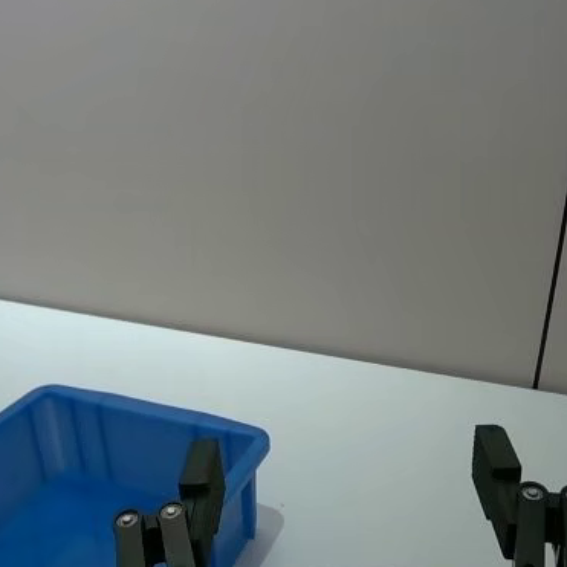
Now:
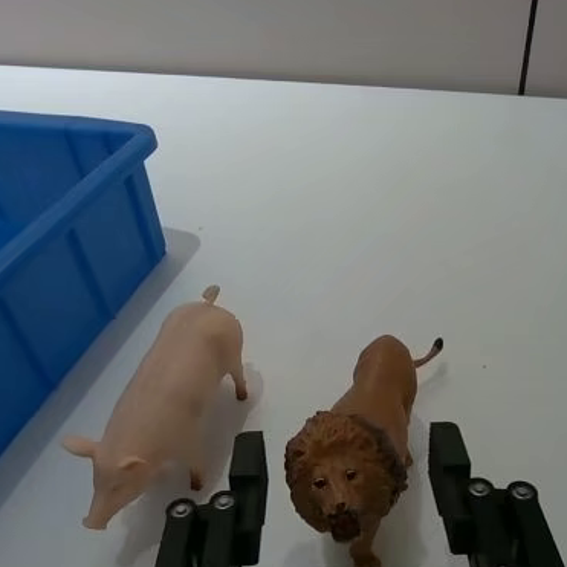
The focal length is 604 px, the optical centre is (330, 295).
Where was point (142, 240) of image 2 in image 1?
[245, 521]
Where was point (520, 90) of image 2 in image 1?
[534, 383]
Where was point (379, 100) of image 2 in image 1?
[419, 383]
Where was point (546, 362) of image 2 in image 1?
out of view
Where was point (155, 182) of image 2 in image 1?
hidden
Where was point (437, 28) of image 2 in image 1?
[468, 330]
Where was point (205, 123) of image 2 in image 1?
[274, 392]
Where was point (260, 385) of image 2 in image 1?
out of view
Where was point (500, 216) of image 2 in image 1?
hidden
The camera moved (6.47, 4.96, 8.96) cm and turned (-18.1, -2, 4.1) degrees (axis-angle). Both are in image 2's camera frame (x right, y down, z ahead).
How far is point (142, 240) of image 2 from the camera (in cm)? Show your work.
Same point in image 1: (245, 521)
Lens distortion: small
Without the rotation = (245, 521) rotated by (18.1, 2, -4.1) degrees = (280, 324)
Shift in x = 280 - 142 = 138 px
Pixels from centre = 280 - 330 = -50 px
Depth = (focal length × move right - pixels from centre × move ahead) / shift = (604 × 6.47 - (-50) × 8.96) / 138 = (3907.88 - (-448)) / 138 = 4355.88 / 138 = 31.6 cm
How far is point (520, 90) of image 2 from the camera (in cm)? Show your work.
Same point in image 1: (534, 383)
Lens distortion: small
Without the rotation = (534, 383) rotated by (18.1, 2, -4.1) degrees = (559, 175)
Shift in y = 175 - 90 = 85 px
Pixels from centre = 175 - 295 = -120 px
Depth = (focal length × move down - pixels from centre × move ahead) / shift = (604 × 4.96 - (-120) × 8.96) / 85 = (2995.84 - (-1075.2)) / 85 = 4071.04 / 85 = 47.9 cm
